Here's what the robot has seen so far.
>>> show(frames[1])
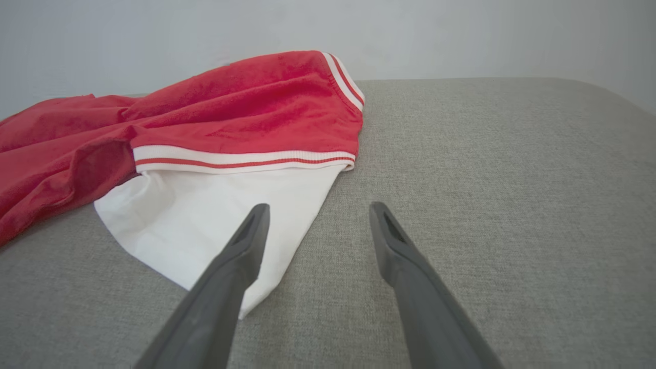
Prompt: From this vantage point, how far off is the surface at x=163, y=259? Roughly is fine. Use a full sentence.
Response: In this image, the depth of the surface at x=163, y=259 is roughly 15 cm.

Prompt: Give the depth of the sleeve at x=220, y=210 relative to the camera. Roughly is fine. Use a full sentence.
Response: The sleeve at x=220, y=210 lies at roughly 17 cm from the camera.

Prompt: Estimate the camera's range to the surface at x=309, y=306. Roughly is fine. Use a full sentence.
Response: Measured from the camera, the surface at x=309, y=306 is 13 cm away.

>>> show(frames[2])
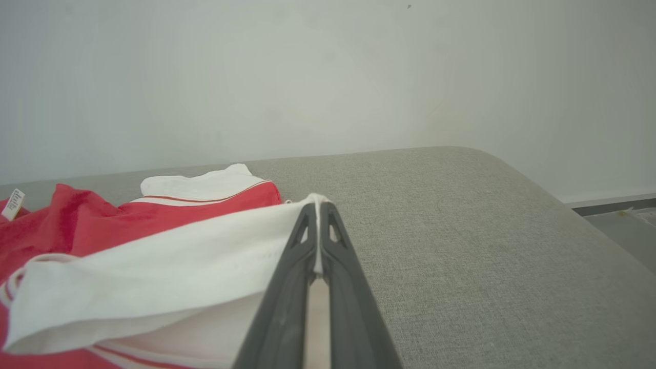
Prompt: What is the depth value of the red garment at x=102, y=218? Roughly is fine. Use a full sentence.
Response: The red garment at x=102, y=218 lies at roughly 23 cm from the camera.

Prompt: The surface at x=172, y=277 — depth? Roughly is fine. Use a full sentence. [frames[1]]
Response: The estimated depth of the surface at x=172, y=277 from the camera is 14 cm.

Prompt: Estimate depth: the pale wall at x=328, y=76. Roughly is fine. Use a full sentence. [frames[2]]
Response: Along the camera's viewing axis, the pale wall at x=328, y=76 is 48 cm out.

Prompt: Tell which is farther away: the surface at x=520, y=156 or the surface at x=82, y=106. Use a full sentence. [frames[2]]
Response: Of the surface at x=520, y=156 and the surface at x=82, y=106, the more remote from the camera is the surface at x=520, y=156.

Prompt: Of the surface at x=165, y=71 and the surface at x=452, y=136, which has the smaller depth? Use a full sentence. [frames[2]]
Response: For the surface at x=165, y=71 versus the surface at x=452, y=136, closer to the camera is the surface at x=165, y=71.

